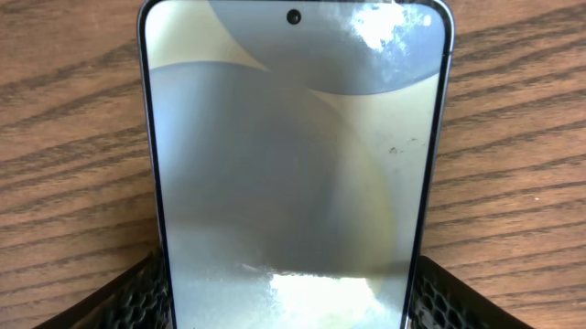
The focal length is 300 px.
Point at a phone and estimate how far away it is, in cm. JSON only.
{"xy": [296, 85], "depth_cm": 7.3}
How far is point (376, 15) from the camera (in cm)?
6.8
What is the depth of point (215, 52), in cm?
7.1
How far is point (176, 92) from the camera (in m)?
0.074
